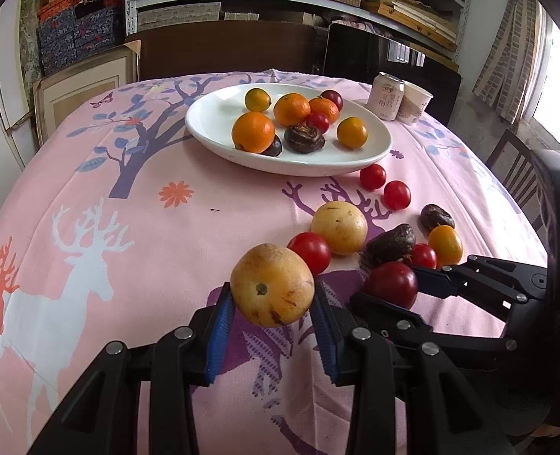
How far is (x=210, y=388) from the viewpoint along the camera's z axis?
0.351ft

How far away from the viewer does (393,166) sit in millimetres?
281

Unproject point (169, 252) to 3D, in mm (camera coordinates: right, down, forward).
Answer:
(-81, 18, 159)

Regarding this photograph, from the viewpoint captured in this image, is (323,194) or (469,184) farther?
(469,184)

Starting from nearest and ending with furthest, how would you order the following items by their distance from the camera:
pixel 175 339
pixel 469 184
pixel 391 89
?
1. pixel 175 339
2. pixel 469 184
3. pixel 391 89

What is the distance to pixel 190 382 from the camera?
6.2cm

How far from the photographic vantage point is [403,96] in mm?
369

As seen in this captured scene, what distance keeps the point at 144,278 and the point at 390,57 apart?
2.979m

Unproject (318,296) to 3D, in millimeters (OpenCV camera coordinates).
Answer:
(18, 32, 105)

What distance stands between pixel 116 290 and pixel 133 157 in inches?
6.53

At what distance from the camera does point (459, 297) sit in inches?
6.46

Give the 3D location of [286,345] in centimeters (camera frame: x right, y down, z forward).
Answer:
(0.4, 7.2, 13.1)

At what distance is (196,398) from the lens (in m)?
0.101

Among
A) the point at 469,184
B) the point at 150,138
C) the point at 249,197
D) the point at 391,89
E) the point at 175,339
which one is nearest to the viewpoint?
the point at 175,339

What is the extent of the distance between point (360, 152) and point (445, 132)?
0.351 metres

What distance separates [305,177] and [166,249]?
0.147 meters

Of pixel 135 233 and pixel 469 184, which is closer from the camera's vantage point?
pixel 135 233

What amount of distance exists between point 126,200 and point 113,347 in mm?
164

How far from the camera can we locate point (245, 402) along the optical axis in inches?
4.13

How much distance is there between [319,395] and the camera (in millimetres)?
112

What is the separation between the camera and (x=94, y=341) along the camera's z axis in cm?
10.5

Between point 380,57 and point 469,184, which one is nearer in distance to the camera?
point 469,184

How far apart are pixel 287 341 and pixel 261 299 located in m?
0.053
